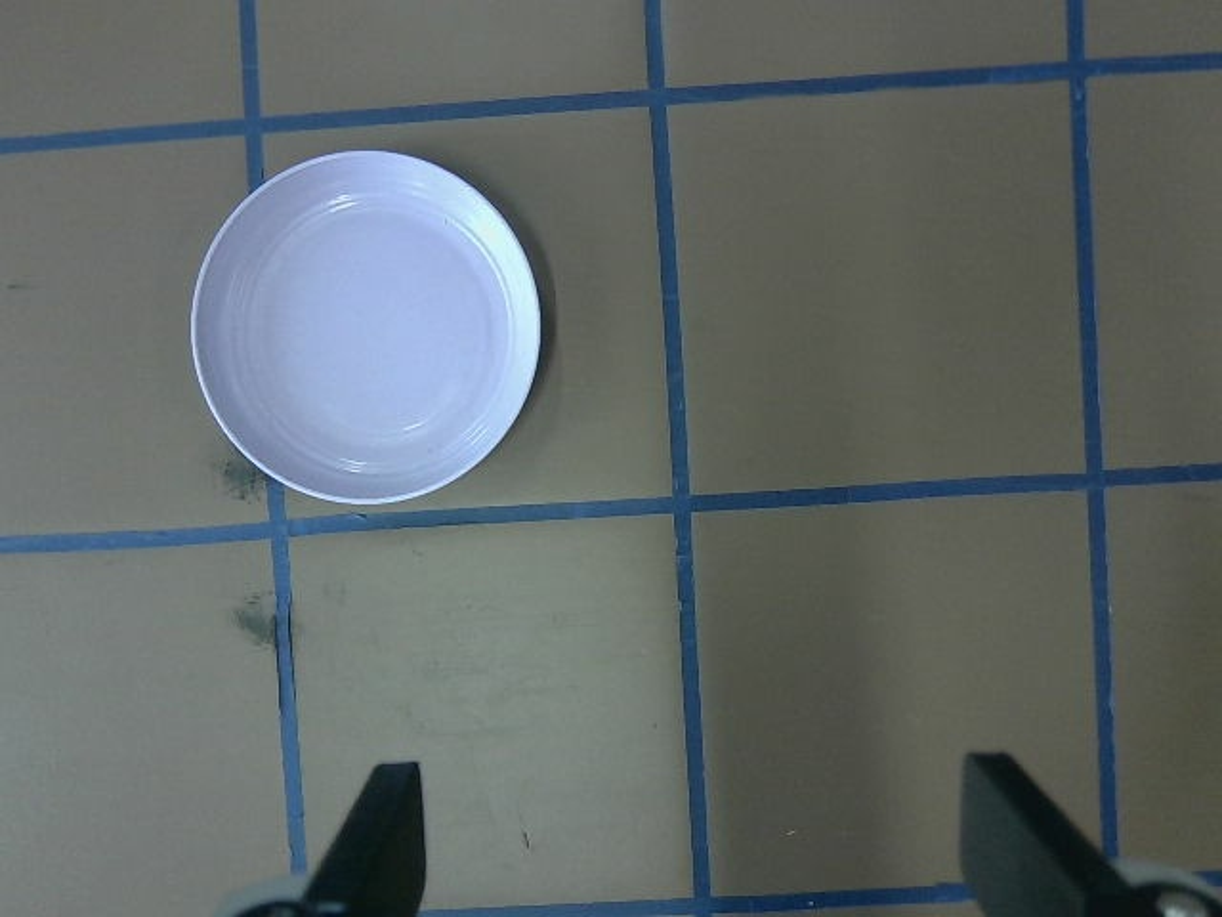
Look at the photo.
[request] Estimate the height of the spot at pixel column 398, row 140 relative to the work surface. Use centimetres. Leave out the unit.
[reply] 0.0
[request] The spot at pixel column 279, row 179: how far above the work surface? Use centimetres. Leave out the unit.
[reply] 2.4
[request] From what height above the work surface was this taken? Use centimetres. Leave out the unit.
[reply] 52.0
